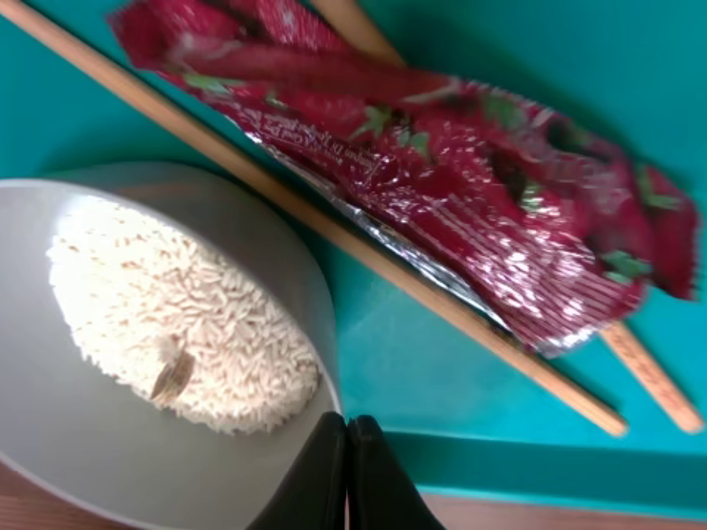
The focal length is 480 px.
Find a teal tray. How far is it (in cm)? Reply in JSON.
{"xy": [679, 74], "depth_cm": 10.5}
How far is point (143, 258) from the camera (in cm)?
14.5
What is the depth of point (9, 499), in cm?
26.7
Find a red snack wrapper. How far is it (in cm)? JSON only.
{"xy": [513, 205], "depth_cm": 10.1}
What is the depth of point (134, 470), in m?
0.162
